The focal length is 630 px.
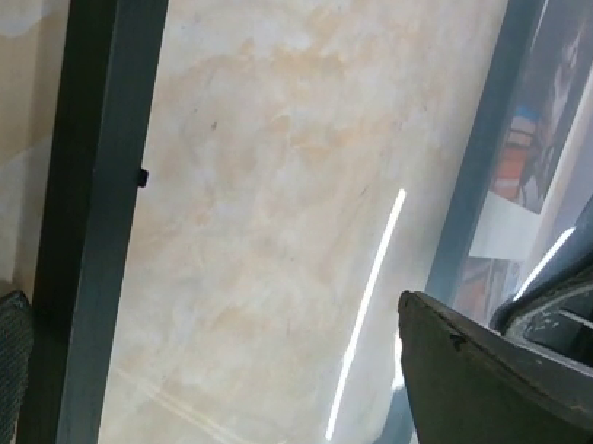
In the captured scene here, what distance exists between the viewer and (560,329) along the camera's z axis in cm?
34.9

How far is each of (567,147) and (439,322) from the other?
0.639 m

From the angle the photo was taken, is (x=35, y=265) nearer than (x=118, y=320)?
Yes

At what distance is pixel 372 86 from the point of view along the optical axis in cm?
26.9

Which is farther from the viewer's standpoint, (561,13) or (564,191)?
(564,191)

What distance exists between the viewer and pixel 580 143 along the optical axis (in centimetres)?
77.2

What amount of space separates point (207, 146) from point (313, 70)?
5.9 cm

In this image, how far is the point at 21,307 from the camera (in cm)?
13.3

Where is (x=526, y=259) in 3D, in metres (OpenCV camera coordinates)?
(0.244, 0.041, 0.714)

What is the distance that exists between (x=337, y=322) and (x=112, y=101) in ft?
0.664

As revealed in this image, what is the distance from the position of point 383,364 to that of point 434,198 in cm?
10.8

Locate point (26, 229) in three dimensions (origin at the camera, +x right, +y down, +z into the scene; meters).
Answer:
(-0.063, 0.002, 0.139)

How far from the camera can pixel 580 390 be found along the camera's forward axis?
0.094 meters

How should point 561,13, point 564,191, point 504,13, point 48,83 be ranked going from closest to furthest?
point 48,83 < point 504,13 < point 561,13 < point 564,191

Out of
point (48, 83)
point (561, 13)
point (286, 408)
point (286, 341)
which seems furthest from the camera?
point (561, 13)

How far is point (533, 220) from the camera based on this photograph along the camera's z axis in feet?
2.216

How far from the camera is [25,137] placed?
132mm

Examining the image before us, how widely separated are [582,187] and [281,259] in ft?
2.276

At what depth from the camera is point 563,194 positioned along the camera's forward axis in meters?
0.779

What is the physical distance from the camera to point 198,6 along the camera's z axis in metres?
0.166

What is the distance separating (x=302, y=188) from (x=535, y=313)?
157 millimetres

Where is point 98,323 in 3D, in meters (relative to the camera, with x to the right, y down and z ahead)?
(-0.053, 0.027, 0.161)

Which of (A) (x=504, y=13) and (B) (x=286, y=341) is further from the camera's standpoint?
(A) (x=504, y=13)
